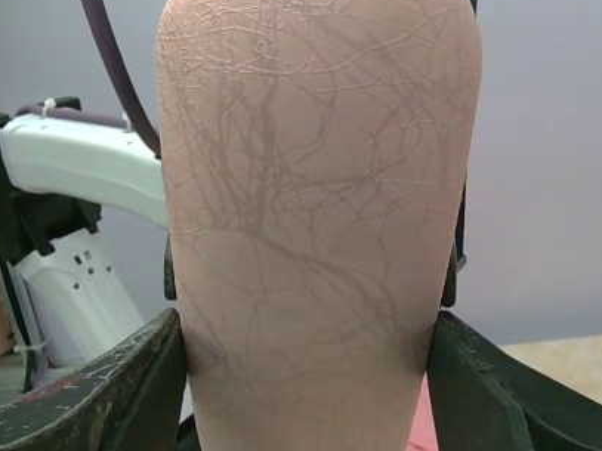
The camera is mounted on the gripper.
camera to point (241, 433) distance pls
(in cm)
about 13.6 cm
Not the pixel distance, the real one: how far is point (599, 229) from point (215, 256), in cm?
about 84.8 cm
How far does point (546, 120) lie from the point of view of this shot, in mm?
about 761 mm
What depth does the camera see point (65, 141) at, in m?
about 0.419 m
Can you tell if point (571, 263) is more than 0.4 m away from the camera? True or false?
true
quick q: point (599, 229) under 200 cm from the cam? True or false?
true
